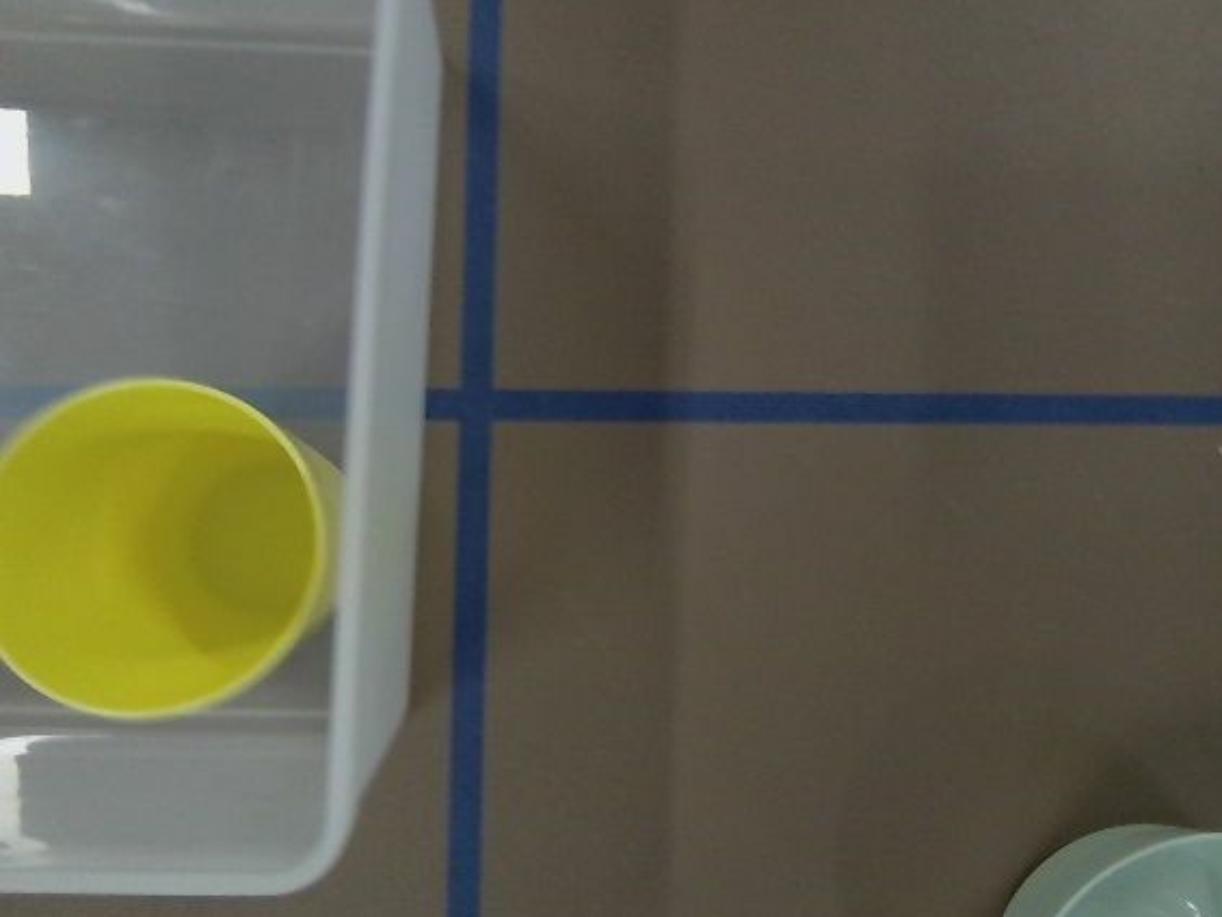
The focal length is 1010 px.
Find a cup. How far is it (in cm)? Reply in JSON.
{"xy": [169, 520], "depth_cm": 28.6}
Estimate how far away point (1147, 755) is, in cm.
32.5
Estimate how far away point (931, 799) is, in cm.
31.9
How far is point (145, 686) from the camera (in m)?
0.249
